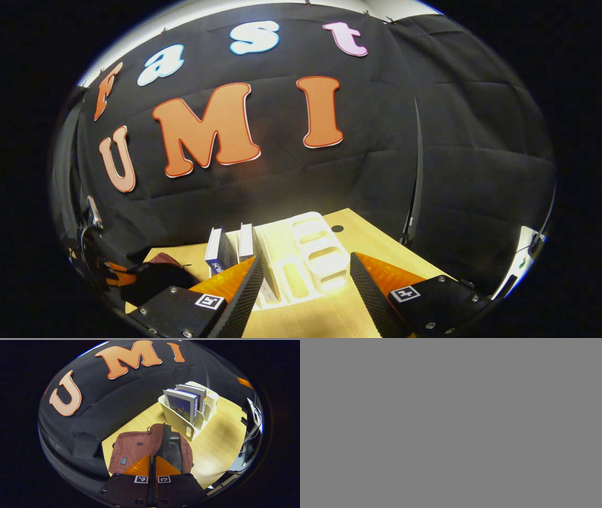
Given the spot at pixel (216, 280) and the bookshelf at (303, 252), the farther one from the lens is the bookshelf at (303, 252).
The spot at pixel (357, 138) appears at a camera distance of 68.3 cm.
From the viewpoint of this photo, the books at (222, 247) is 33.3 cm away.
Measured point to point, the bookshelf at (303, 252) and the books at (222, 247) are 19.7 cm apart.
The vector from the spot at pixel (308, 282) to the spot at pixel (302, 156) has a length of 48.0 cm.
The spot at pixel (302, 156) lies at roughly 62.4 cm from the camera.
A straight line from the spot at pixel (257, 75) to the spot at pixel (357, 138) would be 48.0 cm long.
